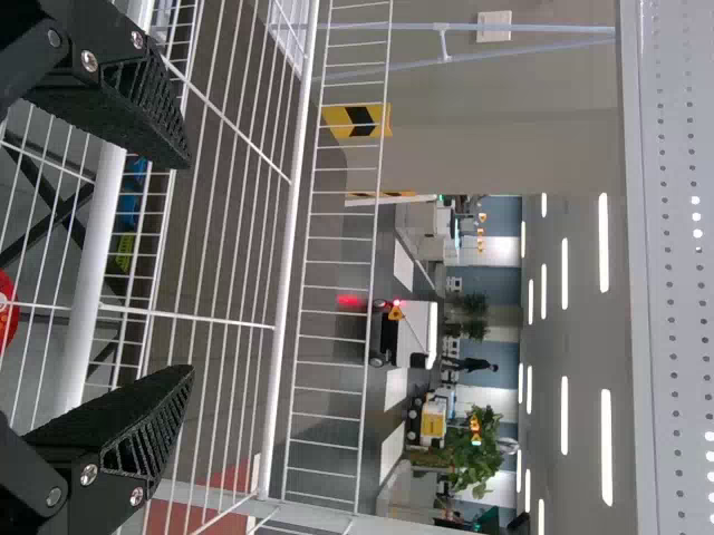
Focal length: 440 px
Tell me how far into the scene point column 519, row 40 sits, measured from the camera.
About 1.542 m.
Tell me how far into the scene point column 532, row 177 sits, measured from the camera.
About 1.964 m.
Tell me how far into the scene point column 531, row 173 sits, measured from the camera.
About 1.927 m.
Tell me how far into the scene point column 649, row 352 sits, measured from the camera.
About 0.388 m.
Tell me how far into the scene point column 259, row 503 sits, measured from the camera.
About 0.438 m.
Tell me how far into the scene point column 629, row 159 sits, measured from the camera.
About 0.421 m.
